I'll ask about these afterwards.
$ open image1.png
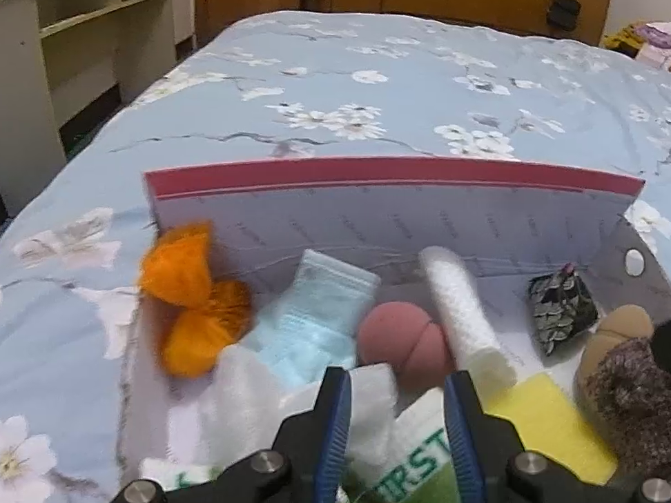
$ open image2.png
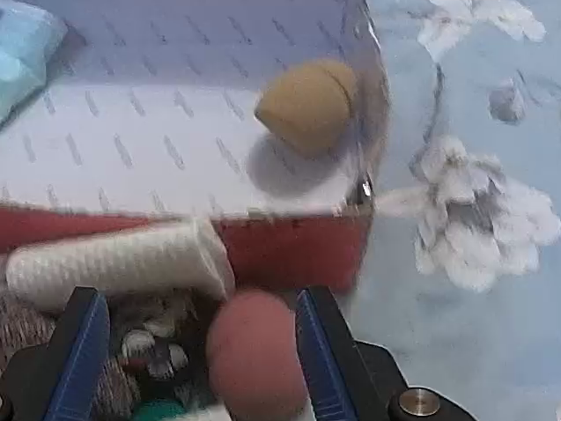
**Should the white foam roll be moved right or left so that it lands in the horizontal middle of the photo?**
Right

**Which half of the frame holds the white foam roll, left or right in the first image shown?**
Right

